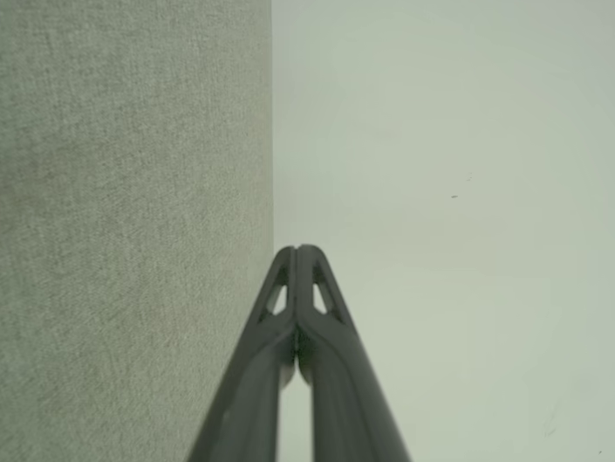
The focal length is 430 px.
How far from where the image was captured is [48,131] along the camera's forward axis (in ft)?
0.381

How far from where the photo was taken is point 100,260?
0.146 meters

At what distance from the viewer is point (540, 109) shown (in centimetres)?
48.1

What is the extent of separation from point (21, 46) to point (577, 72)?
52.7 cm

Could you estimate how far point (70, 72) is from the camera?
0.399 ft

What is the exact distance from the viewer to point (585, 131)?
479 mm

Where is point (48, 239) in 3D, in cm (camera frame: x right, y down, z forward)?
(-7.7, 0.3, 12.1)

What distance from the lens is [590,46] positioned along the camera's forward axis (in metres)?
0.460

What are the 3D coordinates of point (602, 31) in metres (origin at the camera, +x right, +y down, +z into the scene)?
(0.310, -0.211, 0.456)

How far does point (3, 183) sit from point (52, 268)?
0.031 metres

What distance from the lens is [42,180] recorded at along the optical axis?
11.6cm

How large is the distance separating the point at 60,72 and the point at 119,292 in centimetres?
8.0

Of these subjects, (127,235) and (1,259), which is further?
(127,235)

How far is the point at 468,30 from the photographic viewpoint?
1.562 feet

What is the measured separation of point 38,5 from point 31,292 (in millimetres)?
79

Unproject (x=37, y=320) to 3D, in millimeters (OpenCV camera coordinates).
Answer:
(-81, 27, 119)

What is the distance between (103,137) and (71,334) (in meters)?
0.066

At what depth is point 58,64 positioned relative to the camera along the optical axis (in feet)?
0.384

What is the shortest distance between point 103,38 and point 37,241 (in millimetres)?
68
